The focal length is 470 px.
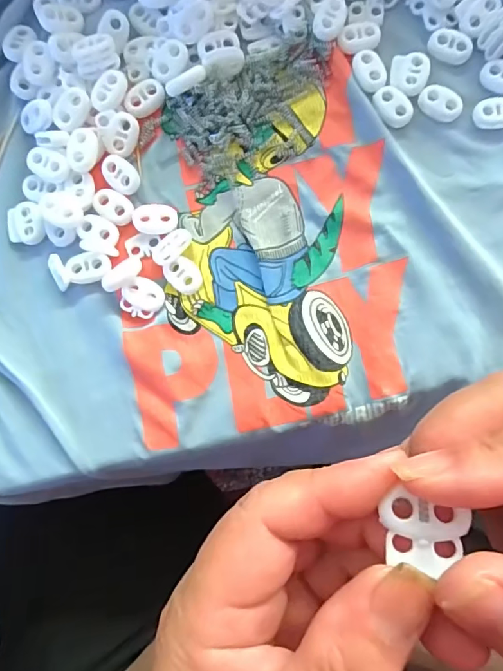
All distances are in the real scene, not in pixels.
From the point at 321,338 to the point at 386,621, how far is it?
0.134 metres

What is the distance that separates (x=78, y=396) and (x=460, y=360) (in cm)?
18.8

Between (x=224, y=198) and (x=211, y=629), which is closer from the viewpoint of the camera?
(x=211, y=629)

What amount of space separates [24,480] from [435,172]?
0.844 feet

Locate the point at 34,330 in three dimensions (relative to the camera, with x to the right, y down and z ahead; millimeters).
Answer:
(-110, -3, 237)

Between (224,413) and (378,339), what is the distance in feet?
0.275

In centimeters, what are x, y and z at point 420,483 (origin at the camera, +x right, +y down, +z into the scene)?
(4.1, 3.6, 11.2)

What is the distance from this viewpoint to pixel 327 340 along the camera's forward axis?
228 millimetres

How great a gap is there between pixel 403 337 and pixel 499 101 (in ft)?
0.420

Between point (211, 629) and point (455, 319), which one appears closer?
point (211, 629)

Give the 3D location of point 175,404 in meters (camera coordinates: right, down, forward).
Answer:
(-0.037, 0.033, 0.228)

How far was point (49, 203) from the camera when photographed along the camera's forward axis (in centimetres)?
23.3

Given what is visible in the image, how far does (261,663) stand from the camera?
0.396 ft

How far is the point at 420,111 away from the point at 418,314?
10.5 cm

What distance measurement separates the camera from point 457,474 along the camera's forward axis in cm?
10.9

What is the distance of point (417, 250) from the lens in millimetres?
231

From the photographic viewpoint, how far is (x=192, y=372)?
0.756 ft

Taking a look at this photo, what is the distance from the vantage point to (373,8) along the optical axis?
0.811 feet

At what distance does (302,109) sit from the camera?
0.244 metres

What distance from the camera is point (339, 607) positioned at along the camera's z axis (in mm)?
115

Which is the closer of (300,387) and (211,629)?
(211,629)
